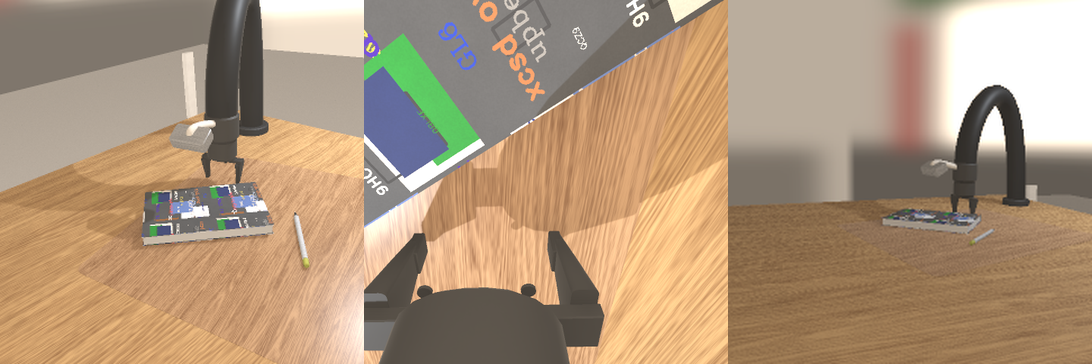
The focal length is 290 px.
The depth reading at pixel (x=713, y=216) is 16.9 cm.
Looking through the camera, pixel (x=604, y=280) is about 18.0 cm away.
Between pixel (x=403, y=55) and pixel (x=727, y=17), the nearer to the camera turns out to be pixel (x=403, y=55).
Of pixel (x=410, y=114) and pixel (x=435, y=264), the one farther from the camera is pixel (x=435, y=264).
